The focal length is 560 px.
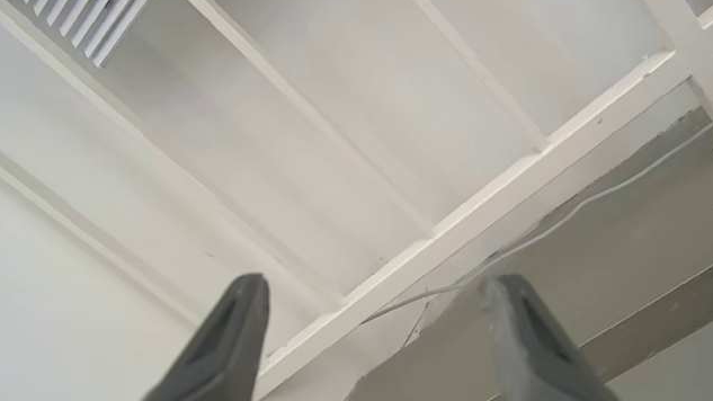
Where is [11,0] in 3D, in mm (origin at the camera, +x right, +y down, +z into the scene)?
(-475, -276, 776)

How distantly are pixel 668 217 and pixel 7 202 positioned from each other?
973mm

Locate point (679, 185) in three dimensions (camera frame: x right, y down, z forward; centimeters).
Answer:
(46.4, -2.1, 78.7)

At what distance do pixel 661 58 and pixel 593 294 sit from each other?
1.046 ft

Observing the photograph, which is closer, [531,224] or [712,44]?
[712,44]

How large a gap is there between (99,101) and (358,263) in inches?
19.62

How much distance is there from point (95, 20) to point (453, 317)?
744 millimetres

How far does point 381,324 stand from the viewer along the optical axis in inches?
43.20

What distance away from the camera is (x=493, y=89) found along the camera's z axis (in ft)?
2.384

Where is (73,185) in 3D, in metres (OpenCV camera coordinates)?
(-0.454, -0.024, 0.890)

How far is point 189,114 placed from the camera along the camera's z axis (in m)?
0.965

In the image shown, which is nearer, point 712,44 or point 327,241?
point 712,44

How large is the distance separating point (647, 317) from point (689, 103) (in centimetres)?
39.2

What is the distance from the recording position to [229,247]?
100.1 centimetres

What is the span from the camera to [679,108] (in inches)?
34.50

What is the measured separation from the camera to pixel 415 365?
0.974m

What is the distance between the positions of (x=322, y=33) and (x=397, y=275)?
15.73 inches

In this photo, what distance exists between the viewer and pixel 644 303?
67.7cm

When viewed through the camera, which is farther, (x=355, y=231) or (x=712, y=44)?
(x=355, y=231)

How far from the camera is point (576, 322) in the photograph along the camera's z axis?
2.422 ft

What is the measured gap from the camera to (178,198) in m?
0.969
